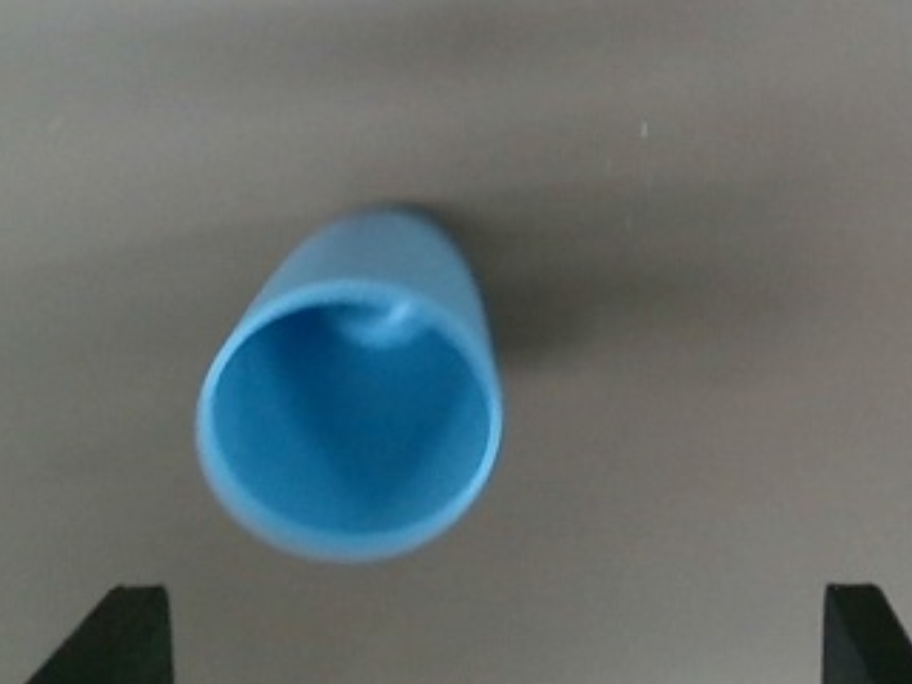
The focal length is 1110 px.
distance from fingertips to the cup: 21 cm.
